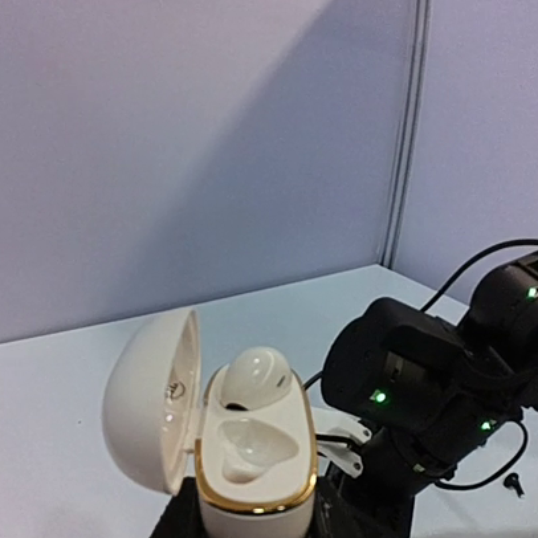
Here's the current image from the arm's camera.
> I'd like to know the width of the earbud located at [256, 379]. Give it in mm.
15 mm
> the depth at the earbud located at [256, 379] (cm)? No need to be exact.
9 cm
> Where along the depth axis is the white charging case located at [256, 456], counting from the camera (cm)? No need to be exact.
8 cm
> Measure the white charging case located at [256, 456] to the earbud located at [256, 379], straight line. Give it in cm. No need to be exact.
2 cm
